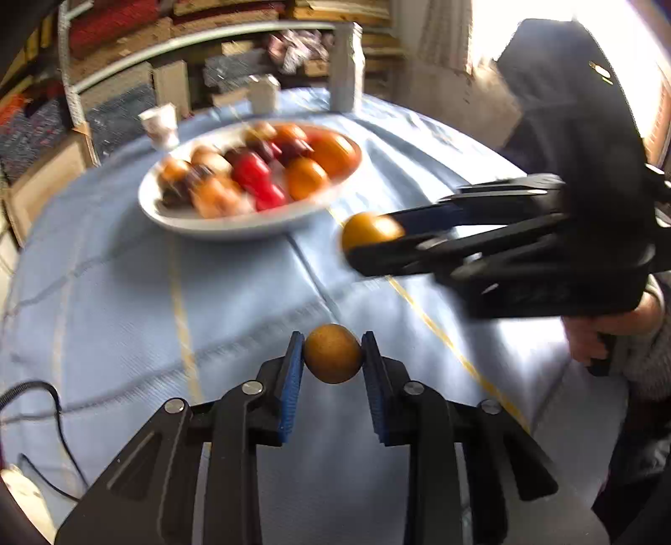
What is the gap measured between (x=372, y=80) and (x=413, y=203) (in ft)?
5.01

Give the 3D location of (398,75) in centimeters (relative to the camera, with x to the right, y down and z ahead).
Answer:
(45.6, -137.7, 132.5)

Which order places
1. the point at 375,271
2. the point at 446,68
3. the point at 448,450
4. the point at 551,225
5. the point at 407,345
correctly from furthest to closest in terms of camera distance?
the point at 446,68
the point at 407,345
the point at 375,271
the point at 551,225
the point at 448,450

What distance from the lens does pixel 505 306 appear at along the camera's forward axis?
0.217 ft

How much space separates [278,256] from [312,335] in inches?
4.25

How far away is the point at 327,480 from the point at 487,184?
0.675 feet

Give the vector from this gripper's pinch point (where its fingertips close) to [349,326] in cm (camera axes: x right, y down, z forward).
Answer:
(1.2, -0.2, 3.5)

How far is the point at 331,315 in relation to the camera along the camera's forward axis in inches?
6.76

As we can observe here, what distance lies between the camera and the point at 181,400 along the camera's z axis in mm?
68

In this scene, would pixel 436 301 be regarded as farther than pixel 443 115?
No

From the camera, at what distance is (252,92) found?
417 millimetres

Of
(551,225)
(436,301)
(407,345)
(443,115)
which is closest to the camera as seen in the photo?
(551,225)

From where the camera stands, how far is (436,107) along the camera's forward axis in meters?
1.28

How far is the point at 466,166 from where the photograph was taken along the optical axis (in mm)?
330

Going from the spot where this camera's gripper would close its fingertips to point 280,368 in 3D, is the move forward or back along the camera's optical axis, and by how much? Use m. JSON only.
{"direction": "back", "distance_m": 0.037}

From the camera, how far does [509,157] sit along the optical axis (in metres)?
0.85

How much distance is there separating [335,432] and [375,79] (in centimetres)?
176.5

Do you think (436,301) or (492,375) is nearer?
(492,375)

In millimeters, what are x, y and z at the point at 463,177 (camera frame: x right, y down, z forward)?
(171, -128, 287)

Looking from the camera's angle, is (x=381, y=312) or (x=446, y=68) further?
(x=446, y=68)

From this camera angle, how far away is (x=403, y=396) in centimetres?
7.5

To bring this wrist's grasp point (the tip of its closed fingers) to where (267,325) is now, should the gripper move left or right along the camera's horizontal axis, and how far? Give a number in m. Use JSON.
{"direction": "left", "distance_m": 0.043}

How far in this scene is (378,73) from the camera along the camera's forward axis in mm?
1235

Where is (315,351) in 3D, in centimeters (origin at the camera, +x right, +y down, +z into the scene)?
(-0.7, 3.2, 10.6)

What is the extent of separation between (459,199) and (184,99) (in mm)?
1412

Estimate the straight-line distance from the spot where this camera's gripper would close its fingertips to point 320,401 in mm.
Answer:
36

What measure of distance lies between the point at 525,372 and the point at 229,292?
0.23 m
